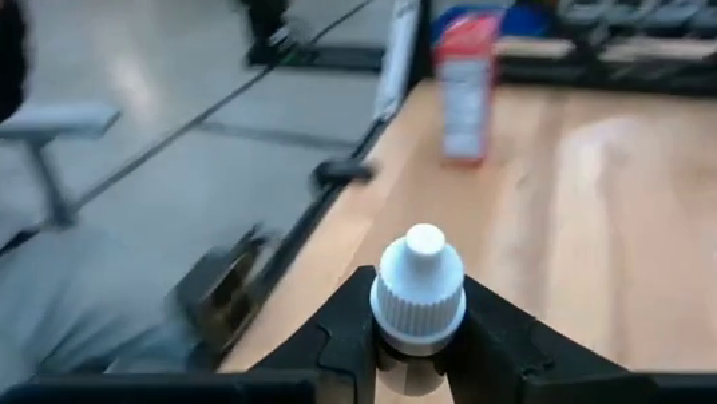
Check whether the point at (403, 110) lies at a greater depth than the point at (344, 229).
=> Yep.
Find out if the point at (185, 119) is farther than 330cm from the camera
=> Nope.
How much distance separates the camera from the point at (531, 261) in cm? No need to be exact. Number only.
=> 32
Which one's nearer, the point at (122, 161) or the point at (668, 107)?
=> point at (668, 107)
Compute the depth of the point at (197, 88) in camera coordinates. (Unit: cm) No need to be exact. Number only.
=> 284
